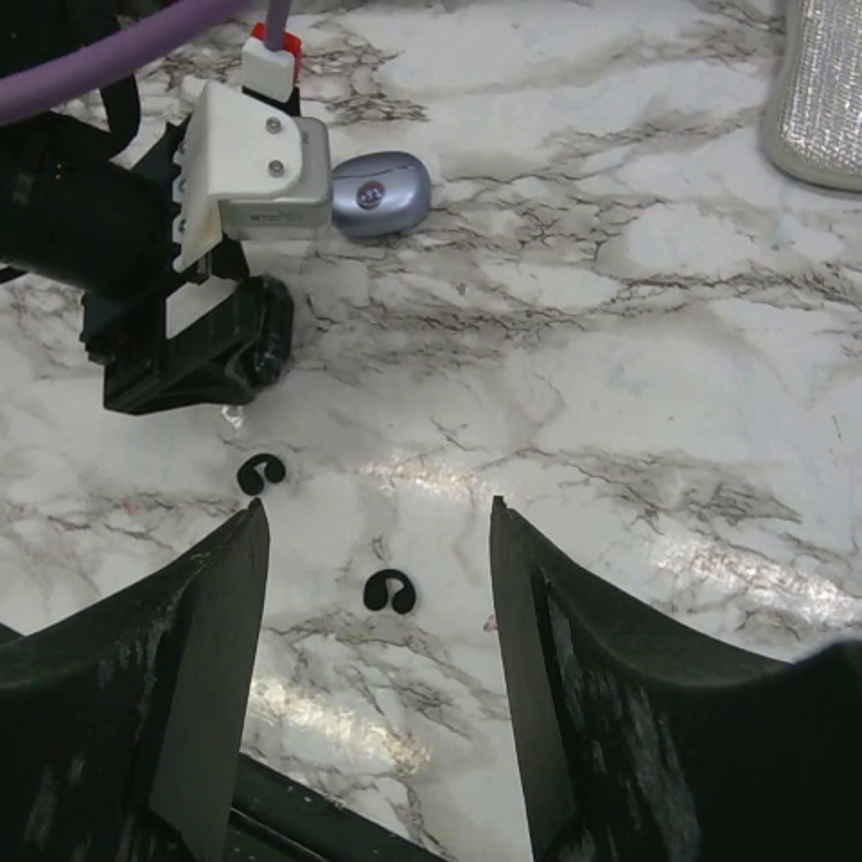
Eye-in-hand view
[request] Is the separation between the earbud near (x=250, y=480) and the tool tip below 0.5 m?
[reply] Yep.
